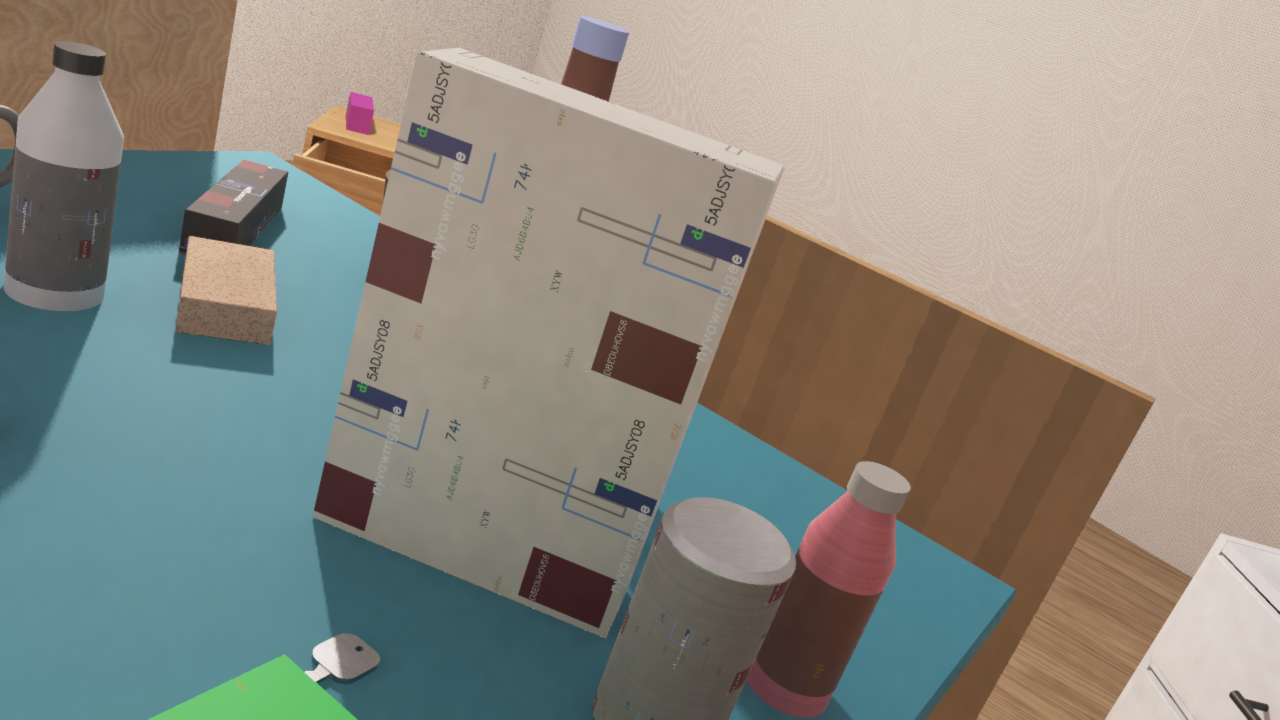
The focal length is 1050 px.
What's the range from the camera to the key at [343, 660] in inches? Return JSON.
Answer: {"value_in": 19.8}
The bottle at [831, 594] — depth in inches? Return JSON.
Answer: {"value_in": 21.5}
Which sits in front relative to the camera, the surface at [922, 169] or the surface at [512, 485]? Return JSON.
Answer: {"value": "surface at [512, 485]"}
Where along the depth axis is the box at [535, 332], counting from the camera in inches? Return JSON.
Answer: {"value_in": 21.1}
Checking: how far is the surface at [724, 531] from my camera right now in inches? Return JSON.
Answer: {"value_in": 19.2}
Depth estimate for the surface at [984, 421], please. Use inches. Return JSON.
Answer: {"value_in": 39.9}
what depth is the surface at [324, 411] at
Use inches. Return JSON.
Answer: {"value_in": 28.1}
